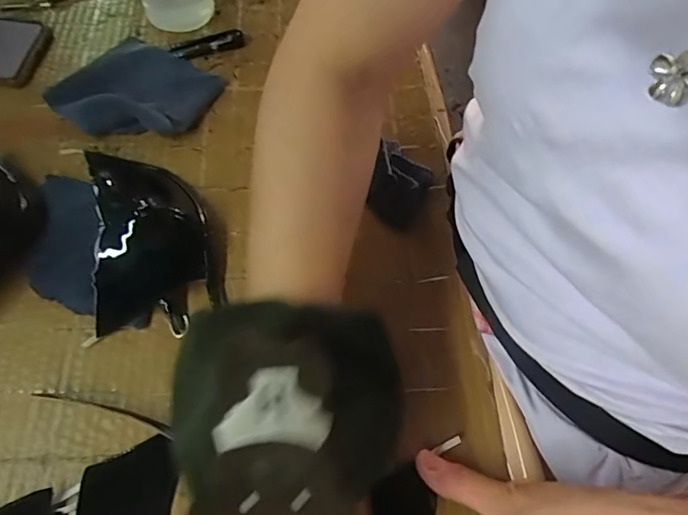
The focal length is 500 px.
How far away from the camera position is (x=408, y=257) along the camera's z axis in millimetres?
374

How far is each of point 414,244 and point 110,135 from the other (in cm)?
26.9

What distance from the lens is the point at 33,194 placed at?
0.39 metres

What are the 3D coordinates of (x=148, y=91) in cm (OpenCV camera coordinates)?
(-17.1, -14.5, 43.6)

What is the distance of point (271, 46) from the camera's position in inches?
18.87

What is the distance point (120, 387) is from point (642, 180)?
0.31m

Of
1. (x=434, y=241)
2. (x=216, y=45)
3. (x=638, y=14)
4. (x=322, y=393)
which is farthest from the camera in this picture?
(x=216, y=45)

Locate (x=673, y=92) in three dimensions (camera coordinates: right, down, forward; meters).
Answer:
(0.103, -0.051, 0.155)

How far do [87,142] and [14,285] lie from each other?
132 mm

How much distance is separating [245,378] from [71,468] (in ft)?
0.51

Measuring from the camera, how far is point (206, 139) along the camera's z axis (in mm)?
425

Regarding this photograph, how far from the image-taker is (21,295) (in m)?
0.35

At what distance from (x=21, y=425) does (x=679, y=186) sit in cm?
36.9

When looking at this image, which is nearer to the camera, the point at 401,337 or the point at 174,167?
the point at 401,337

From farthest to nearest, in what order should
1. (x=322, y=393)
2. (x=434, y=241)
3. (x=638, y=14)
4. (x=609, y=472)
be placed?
(x=434, y=241)
(x=609, y=472)
(x=322, y=393)
(x=638, y=14)

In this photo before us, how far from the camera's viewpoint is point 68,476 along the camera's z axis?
0.30m

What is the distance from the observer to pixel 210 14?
0.50 meters

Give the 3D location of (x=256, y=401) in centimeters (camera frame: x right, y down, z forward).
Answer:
(-4.1, 6.7, 23.3)

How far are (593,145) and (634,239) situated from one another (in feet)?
0.12

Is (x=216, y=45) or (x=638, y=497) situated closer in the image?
(x=638, y=497)

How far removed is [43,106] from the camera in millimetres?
430

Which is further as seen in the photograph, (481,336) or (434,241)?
(434,241)

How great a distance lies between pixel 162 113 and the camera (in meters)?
0.42
